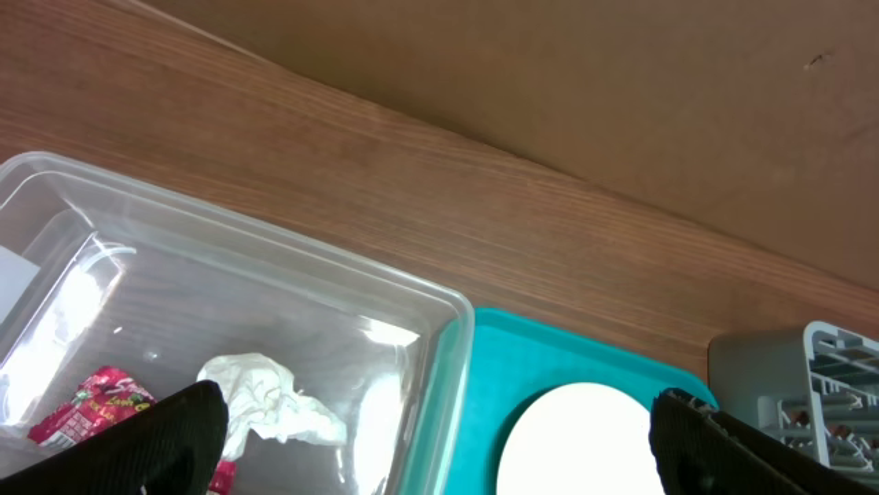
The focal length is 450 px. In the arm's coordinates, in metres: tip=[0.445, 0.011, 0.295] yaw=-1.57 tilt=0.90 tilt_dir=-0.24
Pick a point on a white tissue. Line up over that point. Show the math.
White tissue: at (284, 414)
Going straight down, the gripper lands at: (334, 431)
Offset right in the image ≈ -0.037 m
Offset up in the image ≈ 0.010 m
Image right, in the arm's axes = (cos(yaw), sin(yaw)) = (cos(-1.57), sin(-1.57)) = (0.001, -1.000)
Image up, in the arm's axes = (-sin(yaw), cos(yaw)) = (1.000, 0.001)
Move = offset right * image right + offset up * image up = -0.037 * (0.001, -1.000) + 0.010 * (1.000, 0.001) = (0.010, 0.037) m
Target = tip + move = (0.445, 0.011) + (0.010, 0.037) = (0.455, 0.048) m
Distance to move = sqrt(0.010^2 + 0.037^2) = 0.038 m
Already lined up (within 0.02 m)? 0.038 >= 0.02, so no
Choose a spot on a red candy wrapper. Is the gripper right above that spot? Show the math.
Red candy wrapper: at (111, 398)
Going straight down, the gripper lands at: (334, 431)
Offset right in the image ≈ -0.153 m
Offset up in the image ≈ 0.018 m
Image right, in the arm's axes = (cos(yaw), sin(yaw)) = (cos(-1.57), sin(-1.57)) = (0.001, -1.000)
Image up, in the arm's axes = (-sin(yaw), cos(yaw)) = (1.000, 0.001)
Move = offset right * image right + offset up * image up = -0.153 * (0.001, -1.000) + 0.018 * (1.000, 0.001) = (0.018, 0.153) m
Target = tip + move = (0.445, 0.011) + (0.018, 0.153) = (0.463, 0.164) m
Distance to move = sqrt(0.018^2 + 0.153^2) = 0.154 m
Lined up (within 0.02 m)? 0.154 >= 0.02, so no
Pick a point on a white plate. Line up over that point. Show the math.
White plate: at (578, 442)
Going straight down, the gripper lands at: (334, 431)
Offset right in the image ≈ 0.224 m
Offset up in the image ≈ -0.006 m
Image right, in the arm's axes = (cos(yaw), sin(yaw)) = (cos(-1.57), sin(-1.57)) = (0.001, -1.000)
Image up, in the arm's axes = (-sin(yaw), cos(yaw)) = (1.000, 0.001)
Move = offset right * image right + offset up * image up = 0.224 * (0.001, -1.000) + (-0.006) * (1.000, 0.001) = (-0.006, -0.224) m
Target = tip + move = (0.445, 0.011) + (-0.006, -0.224) = (0.439, -0.213) m
Distance to move = sqrt((-0.006)^2 + (-0.224)^2) = 0.224 m
Already lined up (within 0.02 m)? 0.224 >= 0.02, so no
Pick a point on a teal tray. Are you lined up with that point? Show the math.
Teal tray: at (532, 358)
Going straight down, the gripper lands at: (334, 431)
Offset right in the image ≈ 0.182 m
Offset up in the image ≈ 0.069 m
Image right, in the arm's axes = (cos(yaw), sin(yaw)) = (cos(-1.57), sin(-1.57)) = (0.001, -1.000)
Image up, in the arm's axes = (-sin(yaw), cos(yaw)) = (1.000, 0.001)
Move = offset right * image right + offset up * image up = 0.182 * (0.001, -1.000) + 0.069 * (1.000, 0.001) = (0.069, -0.182) m
Target = tip + move = (0.445, 0.011) + (0.069, -0.182) = (0.514, -0.171) m
Distance to move = sqrt(0.069^2 + (-0.182)^2) = 0.195 m
Lined up (within 0.02 m)? 0.195 >= 0.02, so no
